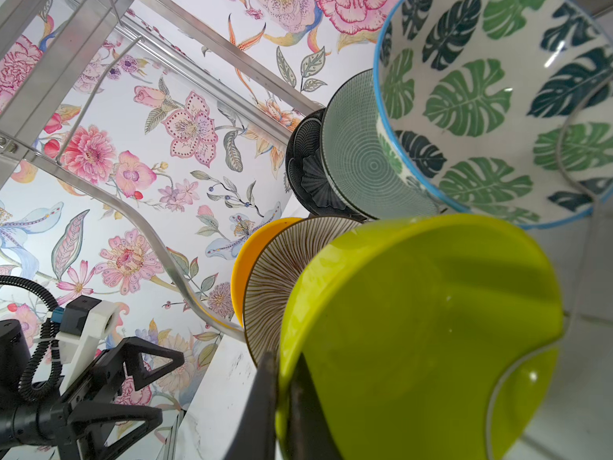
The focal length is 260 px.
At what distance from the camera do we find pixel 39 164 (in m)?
0.208

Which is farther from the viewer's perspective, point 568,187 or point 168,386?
point 168,386

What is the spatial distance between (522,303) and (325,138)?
0.137m

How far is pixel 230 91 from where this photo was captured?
0.654m

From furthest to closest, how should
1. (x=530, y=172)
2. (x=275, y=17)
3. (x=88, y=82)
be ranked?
1. (x=88, y=82)
2. (x=275, y=17)
3. (x=530, y=172)

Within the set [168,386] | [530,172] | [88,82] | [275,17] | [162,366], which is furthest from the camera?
[168,386]

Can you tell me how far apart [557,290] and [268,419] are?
4.14 inches

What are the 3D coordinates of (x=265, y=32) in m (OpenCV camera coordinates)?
(-0.072, -0.321, 0.434)

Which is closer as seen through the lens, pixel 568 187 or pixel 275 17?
pixel 568 187

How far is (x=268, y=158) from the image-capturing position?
73.5 cm

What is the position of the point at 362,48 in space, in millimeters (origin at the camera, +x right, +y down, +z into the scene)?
(80, -249, 381)

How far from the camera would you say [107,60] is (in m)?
0.569

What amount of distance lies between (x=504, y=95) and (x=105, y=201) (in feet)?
1.045

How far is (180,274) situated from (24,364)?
21.0 centimetres

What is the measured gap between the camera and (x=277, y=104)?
627mm

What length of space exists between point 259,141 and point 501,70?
2.064ft

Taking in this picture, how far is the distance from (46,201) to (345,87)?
2.369 feet

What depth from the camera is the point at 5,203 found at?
51.5 cm

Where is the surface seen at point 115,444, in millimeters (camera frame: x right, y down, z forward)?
(-194, 203, 257)

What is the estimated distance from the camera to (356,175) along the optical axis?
0.211m

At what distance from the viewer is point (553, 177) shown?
0.141m

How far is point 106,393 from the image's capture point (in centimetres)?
30.2
